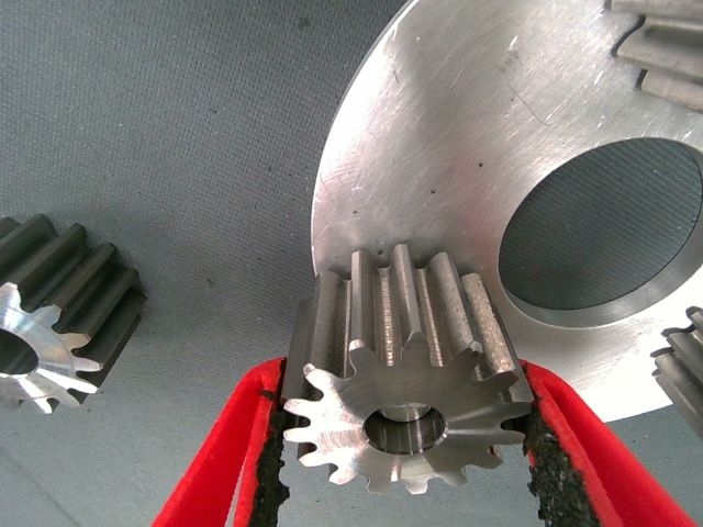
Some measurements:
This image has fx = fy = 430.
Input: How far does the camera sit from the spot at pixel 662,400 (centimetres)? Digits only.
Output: 12.9
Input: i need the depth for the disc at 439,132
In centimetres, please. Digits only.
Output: 8.1
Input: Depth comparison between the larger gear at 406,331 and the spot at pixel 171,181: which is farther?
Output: spot at pixel 171,181
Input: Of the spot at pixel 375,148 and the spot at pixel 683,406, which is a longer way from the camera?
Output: spot at pixel 683,406
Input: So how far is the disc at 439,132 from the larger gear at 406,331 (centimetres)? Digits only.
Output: 3.8
